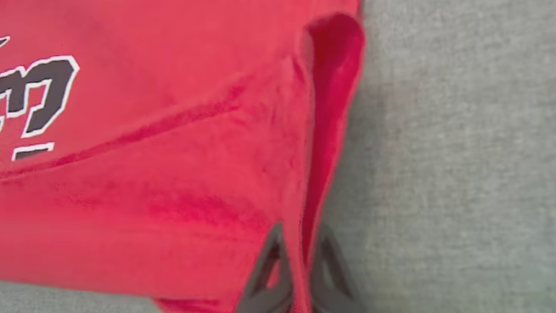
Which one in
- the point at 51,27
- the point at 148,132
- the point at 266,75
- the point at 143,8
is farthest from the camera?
the point at 51,27

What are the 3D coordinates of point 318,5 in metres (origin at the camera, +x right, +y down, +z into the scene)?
(0.013, -0.048, 0.138)

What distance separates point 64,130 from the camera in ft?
0.61

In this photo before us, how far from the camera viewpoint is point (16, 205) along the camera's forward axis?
0.605ft

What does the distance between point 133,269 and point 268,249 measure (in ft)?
0.20

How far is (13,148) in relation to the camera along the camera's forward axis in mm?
202

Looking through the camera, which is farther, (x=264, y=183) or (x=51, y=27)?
(x=51, y=27)

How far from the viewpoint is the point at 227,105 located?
5.39 inches

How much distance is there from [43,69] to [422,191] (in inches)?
7.71

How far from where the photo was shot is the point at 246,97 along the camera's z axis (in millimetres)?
134

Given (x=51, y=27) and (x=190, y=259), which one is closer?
(x=190, y=259)

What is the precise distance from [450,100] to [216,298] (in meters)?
0.09

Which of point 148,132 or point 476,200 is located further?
point 148,132

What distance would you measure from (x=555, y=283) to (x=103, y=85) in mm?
176

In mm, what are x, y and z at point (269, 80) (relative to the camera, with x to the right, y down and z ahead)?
(-2, -23, 130)

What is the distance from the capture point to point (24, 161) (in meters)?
0.19

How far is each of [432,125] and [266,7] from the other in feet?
0.25

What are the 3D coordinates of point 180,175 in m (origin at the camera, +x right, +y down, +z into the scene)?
(-0.032, 0.006, 0.139)

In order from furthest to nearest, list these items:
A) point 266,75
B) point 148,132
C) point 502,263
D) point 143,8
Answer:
point 143,8 > point 148,132 > point 266,75 > point 502,263

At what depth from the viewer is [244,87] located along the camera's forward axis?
5.32 inches

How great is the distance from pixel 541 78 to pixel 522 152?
2.0 centimetres

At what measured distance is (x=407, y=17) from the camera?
0.12 m

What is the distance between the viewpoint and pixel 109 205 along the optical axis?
0.16 m
